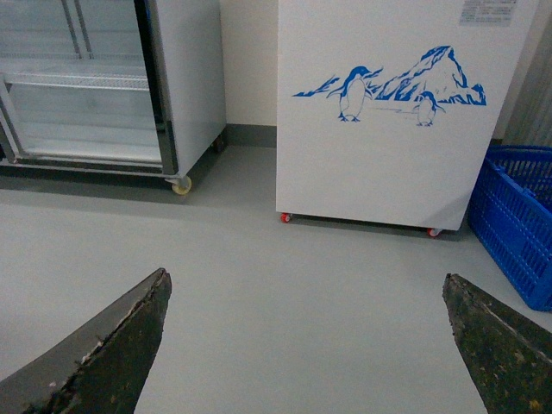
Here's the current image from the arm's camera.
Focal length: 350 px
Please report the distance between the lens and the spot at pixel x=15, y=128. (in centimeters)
99.9
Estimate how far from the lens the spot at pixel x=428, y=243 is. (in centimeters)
94.8
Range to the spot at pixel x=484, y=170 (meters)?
0.907
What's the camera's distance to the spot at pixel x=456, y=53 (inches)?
27.4
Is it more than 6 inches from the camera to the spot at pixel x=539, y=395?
No
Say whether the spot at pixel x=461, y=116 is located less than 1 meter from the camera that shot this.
Yes
